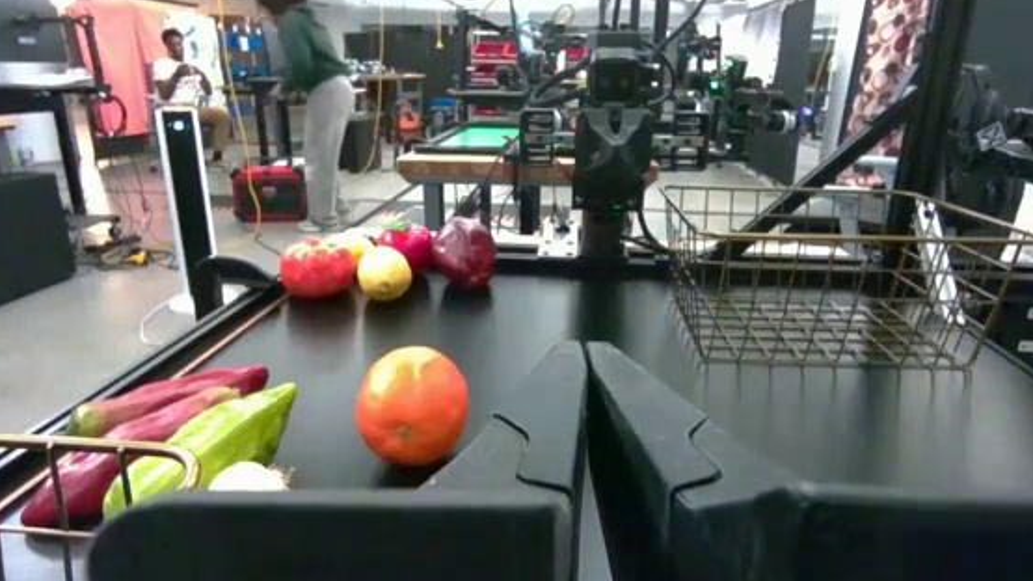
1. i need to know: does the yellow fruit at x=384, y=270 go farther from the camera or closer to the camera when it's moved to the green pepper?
closer
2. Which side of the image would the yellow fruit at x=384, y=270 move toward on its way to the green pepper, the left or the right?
left
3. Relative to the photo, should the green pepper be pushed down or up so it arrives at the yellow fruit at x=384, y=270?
up
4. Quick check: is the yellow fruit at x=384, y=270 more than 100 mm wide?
No
